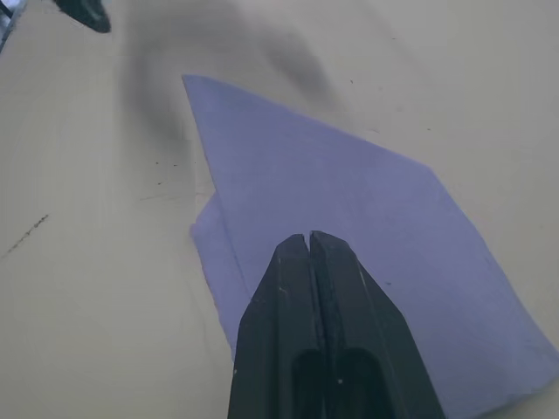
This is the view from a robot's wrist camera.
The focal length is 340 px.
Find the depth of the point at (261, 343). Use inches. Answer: 2.4in
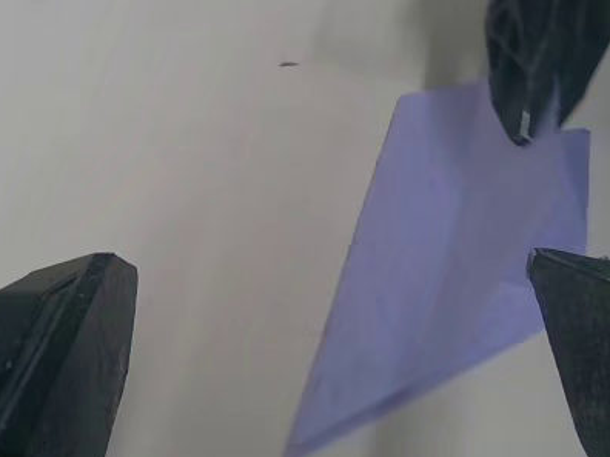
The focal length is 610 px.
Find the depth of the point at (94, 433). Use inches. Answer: 3.1in
